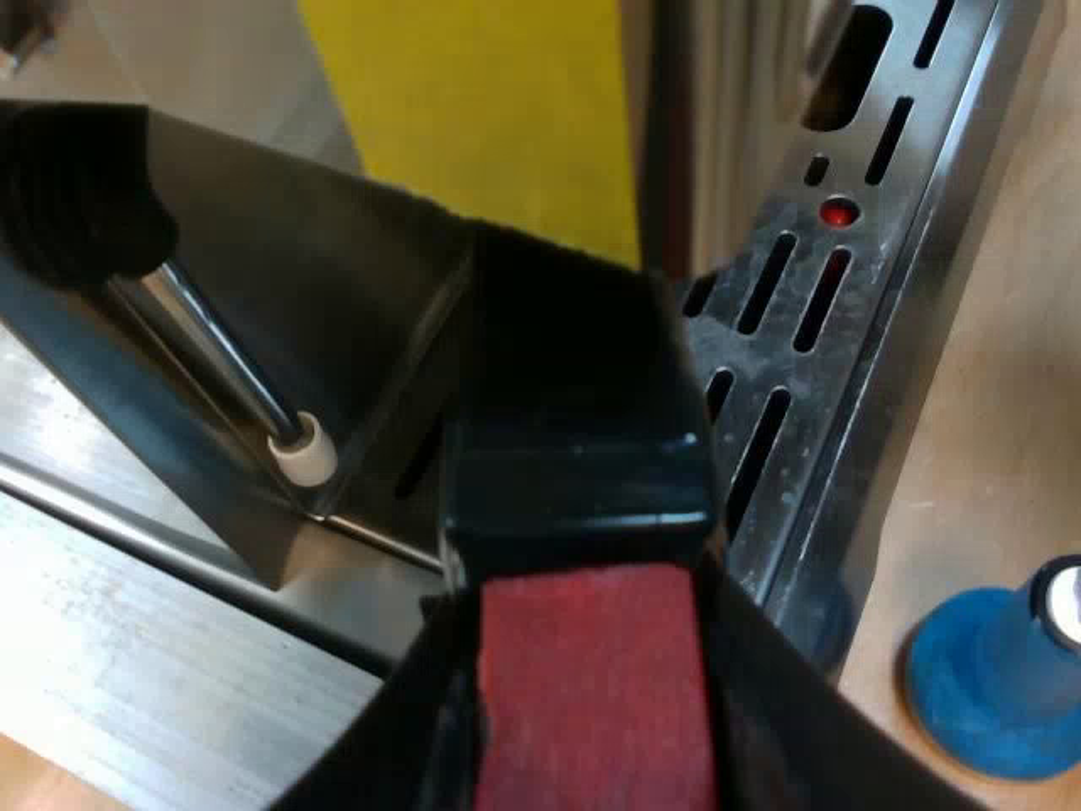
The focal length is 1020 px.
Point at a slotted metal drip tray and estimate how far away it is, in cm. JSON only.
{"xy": [811, 304], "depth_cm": 27.6}
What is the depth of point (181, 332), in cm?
18.6
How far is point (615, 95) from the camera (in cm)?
6.8
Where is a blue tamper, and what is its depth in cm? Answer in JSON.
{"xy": [997, 668], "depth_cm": 24.7}
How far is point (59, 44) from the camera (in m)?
0.092
